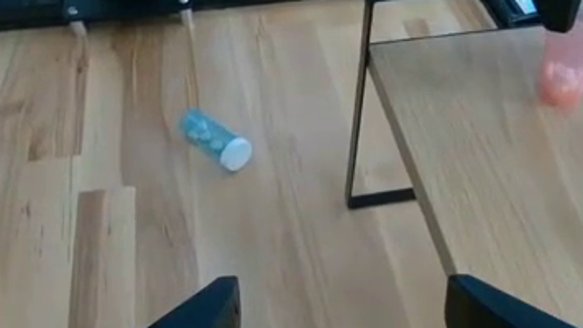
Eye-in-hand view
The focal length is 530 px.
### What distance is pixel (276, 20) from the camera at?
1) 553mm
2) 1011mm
1)

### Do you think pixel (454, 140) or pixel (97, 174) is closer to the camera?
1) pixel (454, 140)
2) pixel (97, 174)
1)

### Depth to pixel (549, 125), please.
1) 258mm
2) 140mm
1)

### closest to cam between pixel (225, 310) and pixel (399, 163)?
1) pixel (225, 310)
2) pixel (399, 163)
1)

